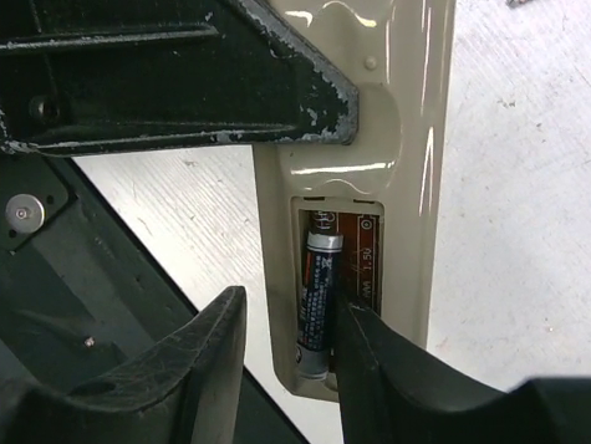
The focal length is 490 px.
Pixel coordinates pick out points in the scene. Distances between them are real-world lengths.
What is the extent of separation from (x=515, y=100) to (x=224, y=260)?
0.766 feet

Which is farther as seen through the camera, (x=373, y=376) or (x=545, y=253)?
(x=545, y=253)

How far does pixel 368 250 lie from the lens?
0.128 meters

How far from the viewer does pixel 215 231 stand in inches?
14.15

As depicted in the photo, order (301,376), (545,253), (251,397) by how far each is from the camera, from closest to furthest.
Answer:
1. (301,376)
2. (545,253)
3. (251,397)

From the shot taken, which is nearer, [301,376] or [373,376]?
[373,376]

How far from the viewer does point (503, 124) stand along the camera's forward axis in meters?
0.338

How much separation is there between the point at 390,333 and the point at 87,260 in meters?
0.318

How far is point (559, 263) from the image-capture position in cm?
34.5

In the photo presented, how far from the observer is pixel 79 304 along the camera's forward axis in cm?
37.0

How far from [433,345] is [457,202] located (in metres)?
0.106

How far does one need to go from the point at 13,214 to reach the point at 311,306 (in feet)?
1.019

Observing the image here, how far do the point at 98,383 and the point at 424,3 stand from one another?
3.69 inches

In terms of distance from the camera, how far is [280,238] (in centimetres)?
13.3

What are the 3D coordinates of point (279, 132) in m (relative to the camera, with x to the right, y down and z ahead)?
(-0.004, -0.020, 0.109)

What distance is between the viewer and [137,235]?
364mm

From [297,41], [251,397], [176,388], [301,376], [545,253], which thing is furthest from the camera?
[251,397]

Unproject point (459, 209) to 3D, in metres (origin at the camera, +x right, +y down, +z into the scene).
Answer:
(0.116, -0.009, 0.346)

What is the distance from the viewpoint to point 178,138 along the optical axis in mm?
113

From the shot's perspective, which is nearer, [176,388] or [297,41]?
[176,388]

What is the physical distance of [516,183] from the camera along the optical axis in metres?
0.341

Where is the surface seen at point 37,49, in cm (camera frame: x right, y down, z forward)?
(-5.6, -3.8, 10.7)

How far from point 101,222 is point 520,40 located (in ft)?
1.059
